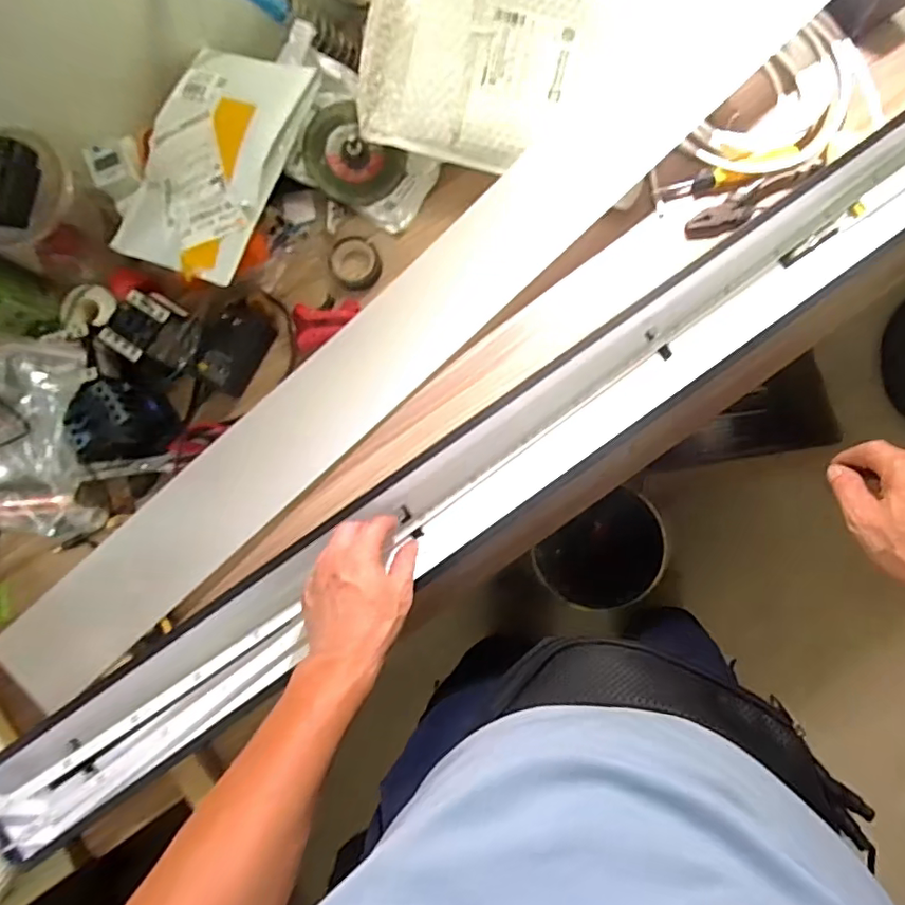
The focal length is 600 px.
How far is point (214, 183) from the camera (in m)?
0.574
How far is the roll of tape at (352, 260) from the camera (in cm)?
63.8
